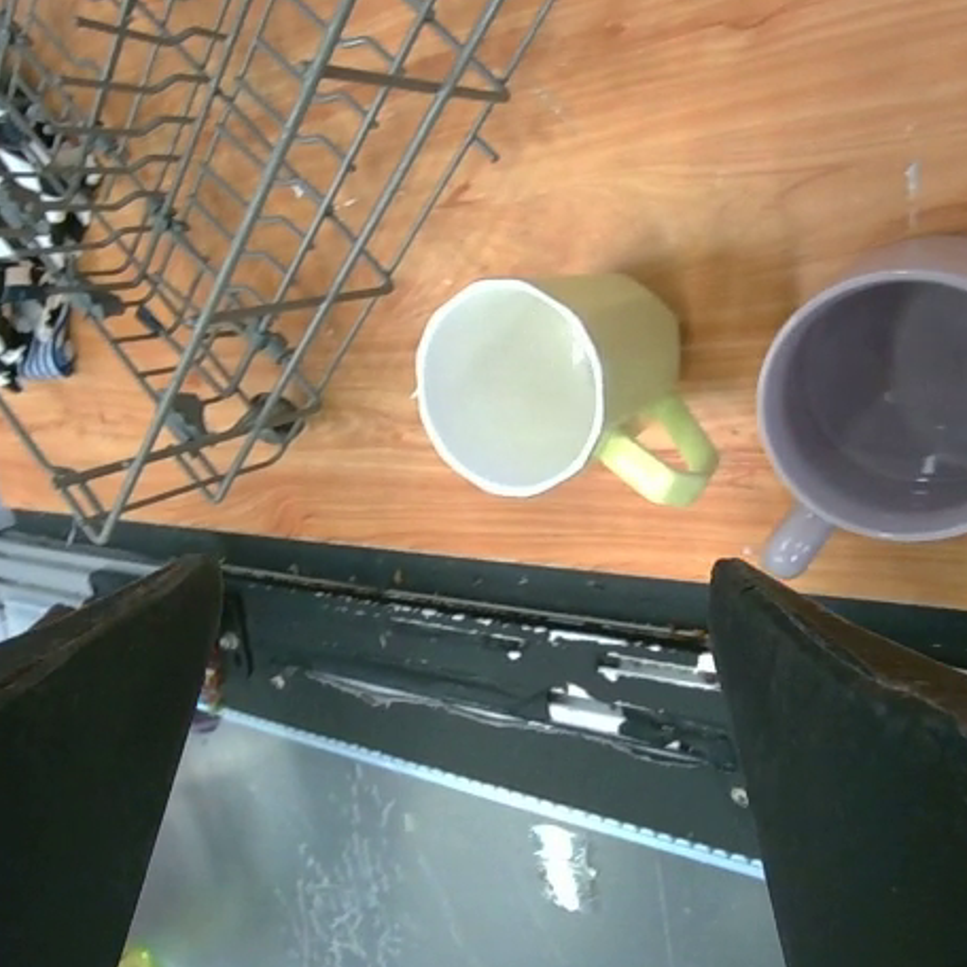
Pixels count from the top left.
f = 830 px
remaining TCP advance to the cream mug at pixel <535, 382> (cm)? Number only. 19.3
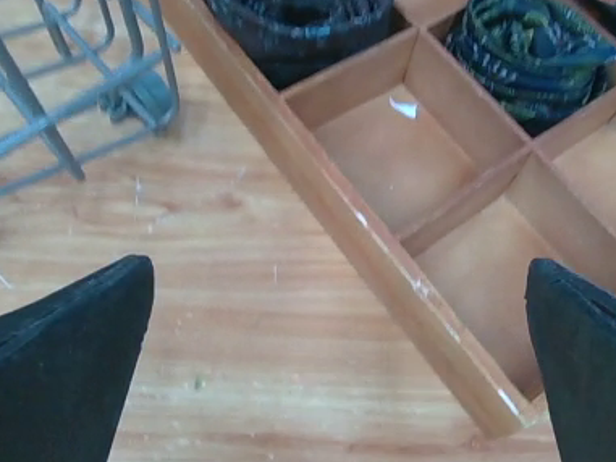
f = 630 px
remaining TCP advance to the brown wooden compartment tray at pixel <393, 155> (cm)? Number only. 14.7
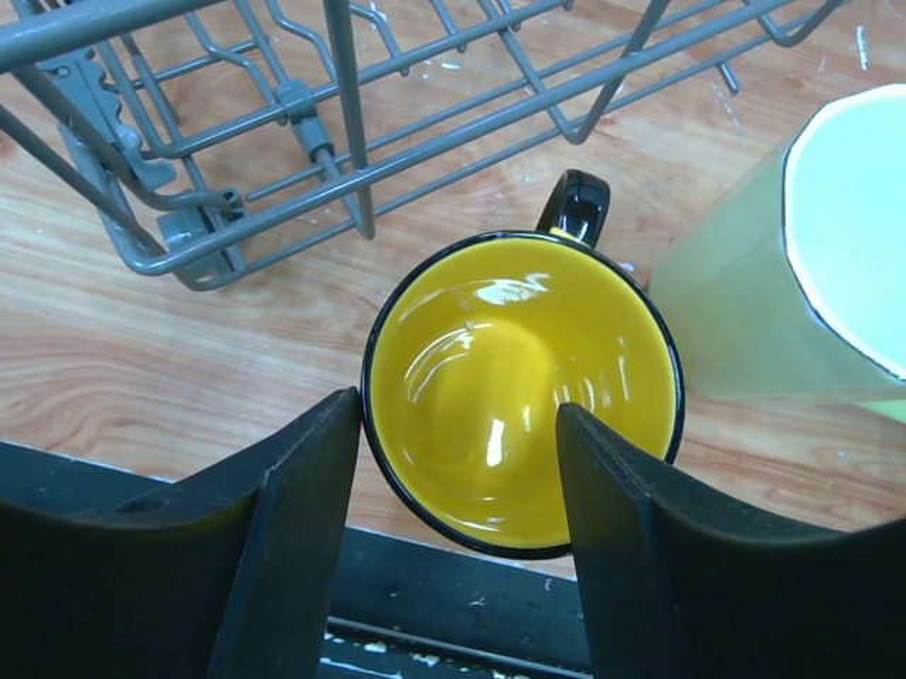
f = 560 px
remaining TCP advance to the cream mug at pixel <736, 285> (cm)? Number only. 3.4
